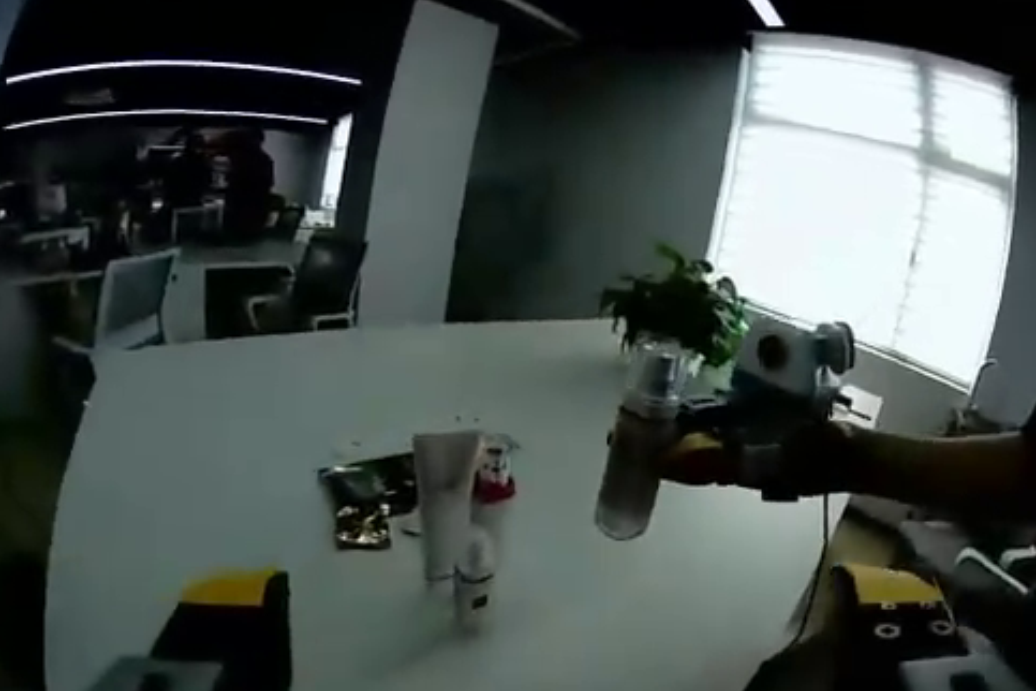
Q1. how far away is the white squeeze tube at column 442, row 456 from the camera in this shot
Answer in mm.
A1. 346

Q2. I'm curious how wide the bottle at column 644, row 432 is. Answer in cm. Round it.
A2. 3

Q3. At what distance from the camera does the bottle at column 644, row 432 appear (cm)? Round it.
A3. 25

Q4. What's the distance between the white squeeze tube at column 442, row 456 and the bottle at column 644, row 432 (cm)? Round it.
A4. 17

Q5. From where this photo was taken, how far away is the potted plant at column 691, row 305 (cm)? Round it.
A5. 112

